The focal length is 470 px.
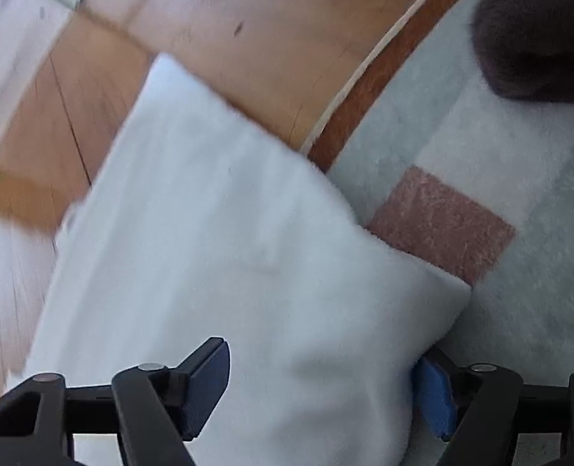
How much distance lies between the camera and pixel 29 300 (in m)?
0.45

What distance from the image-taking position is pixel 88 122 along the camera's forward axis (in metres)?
0.50

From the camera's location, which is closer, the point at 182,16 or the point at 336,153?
the point at 336,153

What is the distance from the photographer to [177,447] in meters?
0.07

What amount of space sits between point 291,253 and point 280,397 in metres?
0.05

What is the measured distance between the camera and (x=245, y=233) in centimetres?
20.6

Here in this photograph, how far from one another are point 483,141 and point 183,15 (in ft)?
1.20

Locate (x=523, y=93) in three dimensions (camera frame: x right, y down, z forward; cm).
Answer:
(7.2, -4.3, 12.9)

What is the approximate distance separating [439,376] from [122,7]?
686 mm

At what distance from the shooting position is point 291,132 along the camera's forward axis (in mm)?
234

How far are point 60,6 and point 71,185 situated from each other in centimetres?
69.7

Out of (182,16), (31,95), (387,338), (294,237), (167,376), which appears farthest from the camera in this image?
(31,95)

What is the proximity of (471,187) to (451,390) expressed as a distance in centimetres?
8.0

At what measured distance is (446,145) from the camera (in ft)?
0.53

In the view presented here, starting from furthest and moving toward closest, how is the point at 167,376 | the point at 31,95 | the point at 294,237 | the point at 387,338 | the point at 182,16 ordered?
the point at 31,95
the point at 182,16
the point at 294,237
the point at 387,338
the point at 167,376

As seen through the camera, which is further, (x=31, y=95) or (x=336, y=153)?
(x=31, y=95)

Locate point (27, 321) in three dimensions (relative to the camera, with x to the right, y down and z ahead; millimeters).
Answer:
(-269, 91, 436)

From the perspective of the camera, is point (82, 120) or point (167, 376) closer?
point (167, 376)

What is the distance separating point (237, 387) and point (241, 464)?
0.03 metres

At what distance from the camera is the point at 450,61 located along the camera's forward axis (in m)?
0.17

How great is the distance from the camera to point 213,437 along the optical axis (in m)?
0.18

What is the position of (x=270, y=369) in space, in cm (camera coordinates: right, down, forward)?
(-0.6, 5.0, 17.3)

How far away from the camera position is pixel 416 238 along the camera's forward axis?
16.0 centimetres
